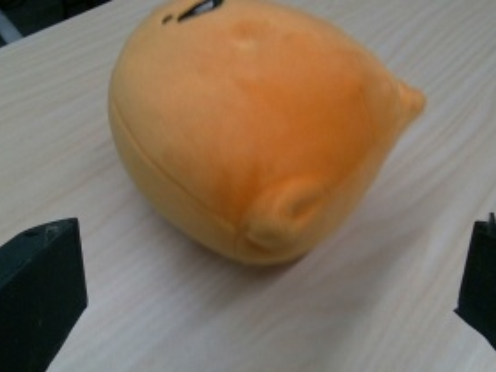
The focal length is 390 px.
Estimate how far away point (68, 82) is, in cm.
30.4
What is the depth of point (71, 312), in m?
0.080
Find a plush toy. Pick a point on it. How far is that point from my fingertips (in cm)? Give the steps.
Where the fingertips would meet: pixel (270, 238), depth ≈ 11.4 cm
Plush toy: pixel (252, 124), depth ≈ 13.8 cm
Ahead = object depth - fingertip depth = 13.8 - 11.4 = 2.4 cm
Right of the fingertips ≈ -0.4 cm
Down from the fingertips ≈ -3.9 cm
Total distance = √(ahead² + right² + down²) = √(2.4² + (-0.4)² + (-3.9)²) = 4.6 cm
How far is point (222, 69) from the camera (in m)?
0.144
